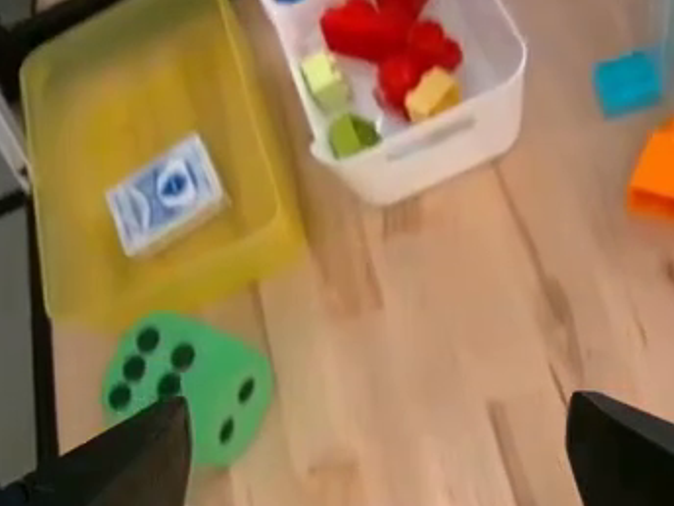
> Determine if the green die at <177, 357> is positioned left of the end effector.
yep
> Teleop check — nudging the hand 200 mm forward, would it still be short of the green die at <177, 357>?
yep
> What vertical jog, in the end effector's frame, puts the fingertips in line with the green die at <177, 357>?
down by 100 mm
